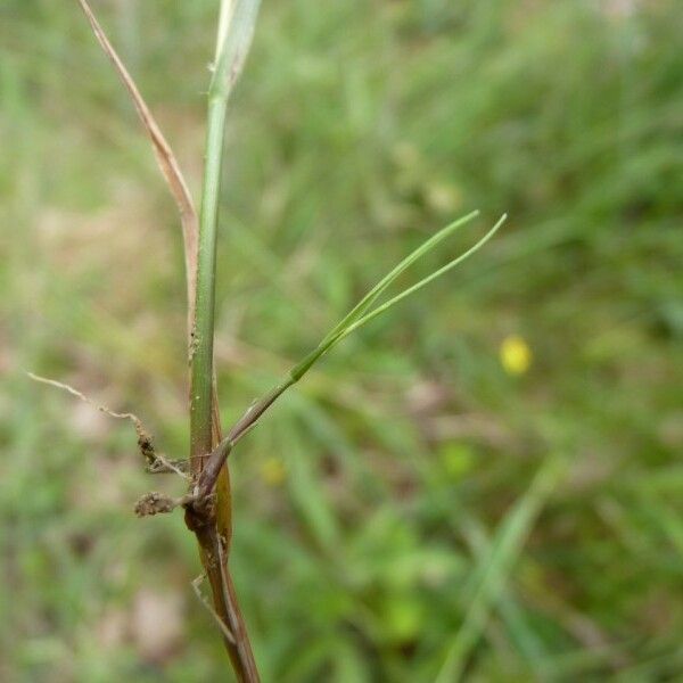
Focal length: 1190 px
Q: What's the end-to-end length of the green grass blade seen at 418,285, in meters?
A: 0.022 meters
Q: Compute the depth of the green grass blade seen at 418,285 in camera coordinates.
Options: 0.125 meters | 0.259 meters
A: 0.125 meters
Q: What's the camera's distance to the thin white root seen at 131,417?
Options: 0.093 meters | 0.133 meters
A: 0.133 meters
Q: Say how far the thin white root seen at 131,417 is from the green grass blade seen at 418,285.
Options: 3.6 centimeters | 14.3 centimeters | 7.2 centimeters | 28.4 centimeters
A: 3.6 centimeters
